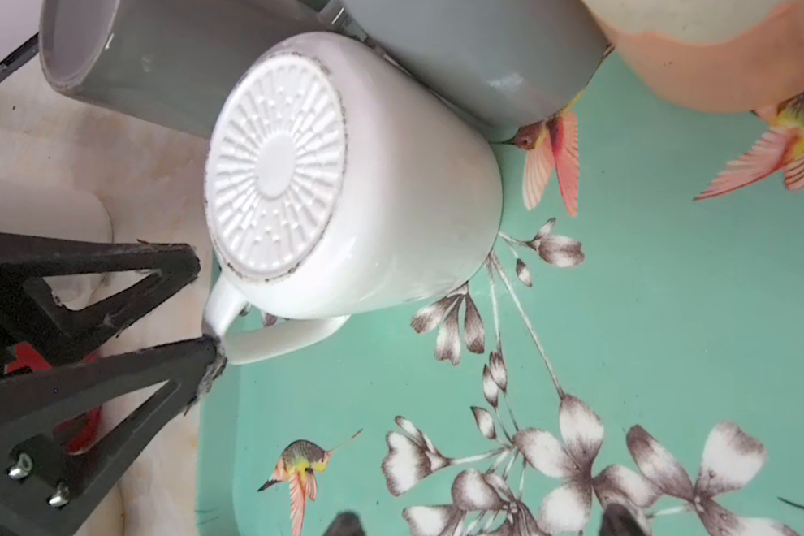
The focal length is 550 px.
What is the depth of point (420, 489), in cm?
24.9
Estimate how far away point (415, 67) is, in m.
0.198
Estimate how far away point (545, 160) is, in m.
0.235
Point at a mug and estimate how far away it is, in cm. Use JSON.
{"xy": [351, 180], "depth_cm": 17.6}
